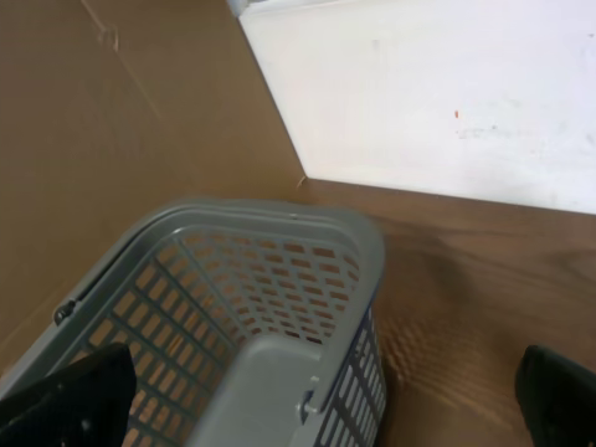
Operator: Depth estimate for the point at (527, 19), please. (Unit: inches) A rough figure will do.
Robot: 18 in
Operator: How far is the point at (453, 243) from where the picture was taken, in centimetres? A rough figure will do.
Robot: 64 cm
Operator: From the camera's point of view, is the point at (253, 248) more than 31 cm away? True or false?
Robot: true
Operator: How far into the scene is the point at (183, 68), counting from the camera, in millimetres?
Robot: 626 mm
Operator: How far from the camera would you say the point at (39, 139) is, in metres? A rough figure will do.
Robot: 0.49 m
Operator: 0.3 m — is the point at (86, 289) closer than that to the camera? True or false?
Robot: false
